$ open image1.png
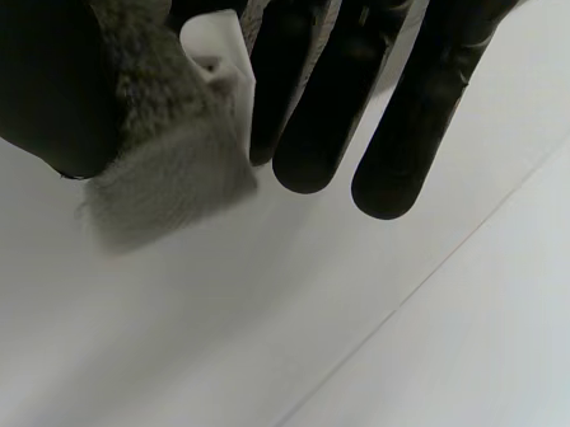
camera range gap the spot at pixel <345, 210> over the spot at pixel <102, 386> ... 4.3 centimetres
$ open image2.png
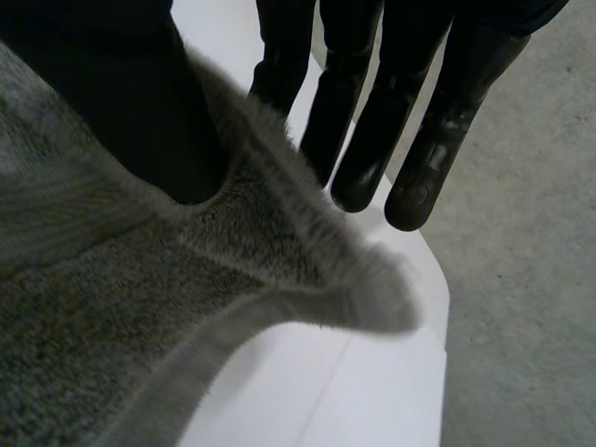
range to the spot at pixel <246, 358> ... 18.4 centimetres
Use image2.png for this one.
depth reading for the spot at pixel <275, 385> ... 19.0 centimetres
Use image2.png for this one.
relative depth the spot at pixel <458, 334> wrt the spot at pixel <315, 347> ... 35.4 centimetres
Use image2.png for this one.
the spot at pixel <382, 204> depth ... 46.7 centimetres
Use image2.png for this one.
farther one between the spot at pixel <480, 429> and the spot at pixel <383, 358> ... the spot at pixel <480, 429>
